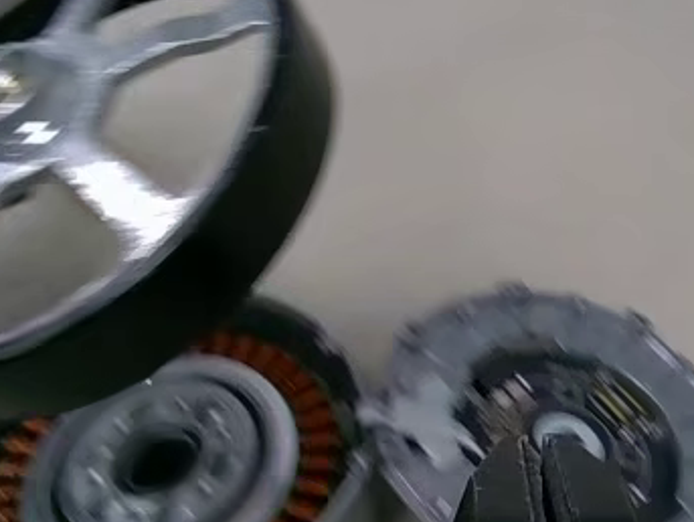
Euclidean distance the spot at pixel x=682, y=462 to the rotor seen at x=53, y=162 - 12.4 centimetres.
the rotor seen at x=53, y=162 z distance from camera - 12.3 centimetres.
depth of the spot at pixel x=160, y=282 - 9.4 centimetres.
larger camera distance the spot at pixel x=636, y=462 or the spot at pixel x=162, y=334 - The spot at pixel x=636, y=462.
the spot at pixel x=96, y=482 camera distance - 15.5 centimetres.
camera-to-spot at pixel x=682, y=462 distance - 15.0 centimetres.
